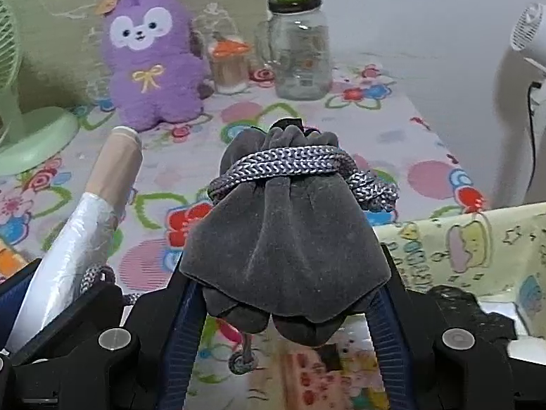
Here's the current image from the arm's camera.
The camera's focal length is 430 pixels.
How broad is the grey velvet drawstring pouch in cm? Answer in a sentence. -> A gripper closing on the grey velvet drawstring pouch needs an opening of about 4.5 centimetres.
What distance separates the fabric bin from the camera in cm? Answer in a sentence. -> From where the picture was taken, the fabric bin is about 26.0 centimetres away.
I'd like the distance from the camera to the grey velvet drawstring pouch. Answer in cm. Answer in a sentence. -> As far as I can tell, the grey velvet drawstring pouch is 9.7 centimetres from the camera.
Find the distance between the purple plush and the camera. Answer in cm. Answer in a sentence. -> Along the camera's viewing axis, the purple plush is 55.9 centimetres out.
